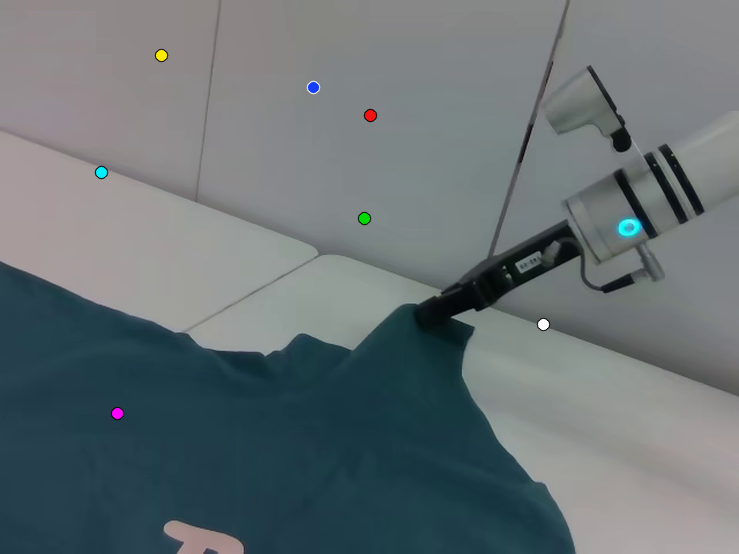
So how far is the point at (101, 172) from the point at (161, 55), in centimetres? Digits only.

18

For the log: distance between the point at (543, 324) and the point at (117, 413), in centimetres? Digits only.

48

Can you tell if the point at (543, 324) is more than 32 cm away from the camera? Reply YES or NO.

YES

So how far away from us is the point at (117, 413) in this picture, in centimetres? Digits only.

48

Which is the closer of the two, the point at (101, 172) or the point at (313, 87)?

point at (313, 87)

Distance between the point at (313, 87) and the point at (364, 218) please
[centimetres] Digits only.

16

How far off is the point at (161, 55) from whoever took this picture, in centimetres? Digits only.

87

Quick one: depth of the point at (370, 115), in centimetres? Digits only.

79

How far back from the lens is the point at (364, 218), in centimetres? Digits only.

83

